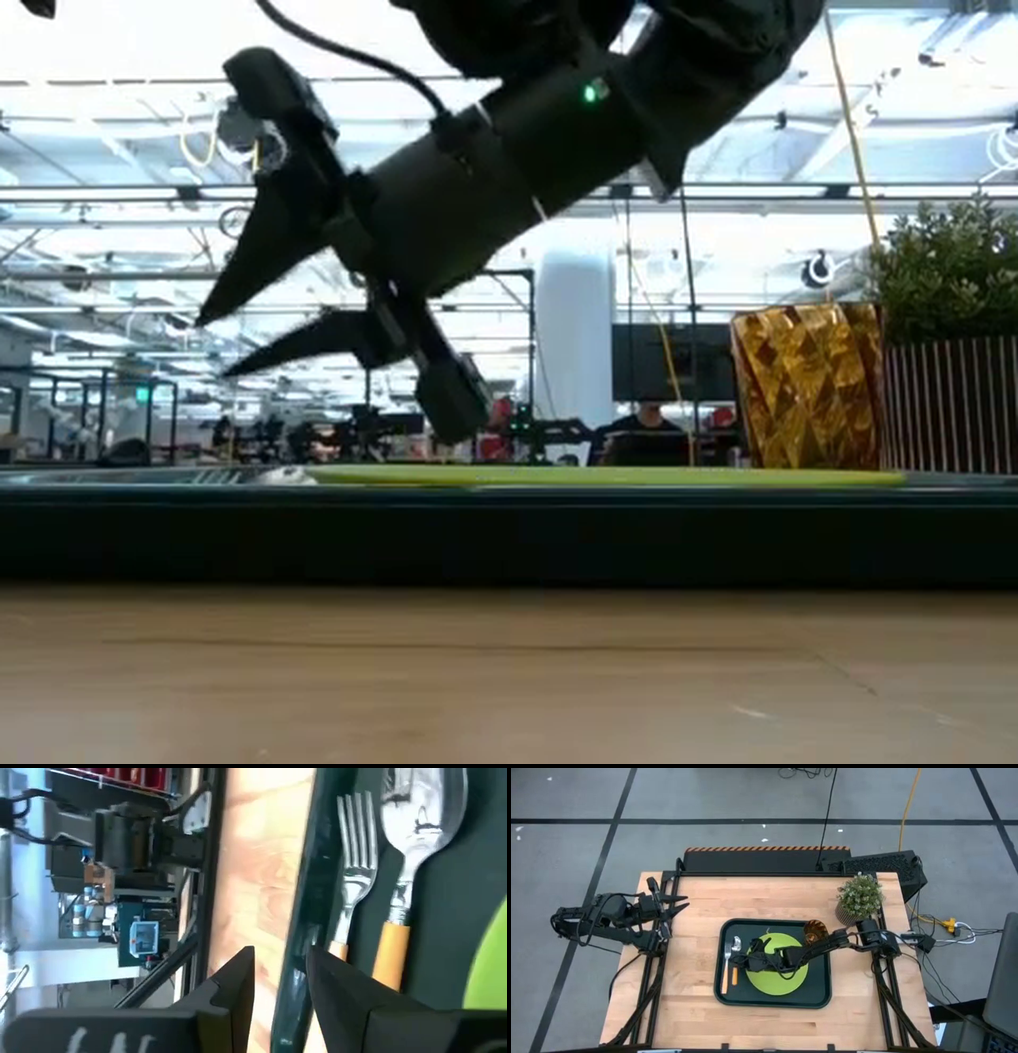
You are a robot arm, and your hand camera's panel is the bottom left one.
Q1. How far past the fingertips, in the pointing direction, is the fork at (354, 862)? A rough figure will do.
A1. 62mm

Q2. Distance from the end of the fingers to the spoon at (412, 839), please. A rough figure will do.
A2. 89mm

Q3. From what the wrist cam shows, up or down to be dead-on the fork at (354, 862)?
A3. up

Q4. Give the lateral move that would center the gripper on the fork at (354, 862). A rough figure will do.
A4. right 51mm

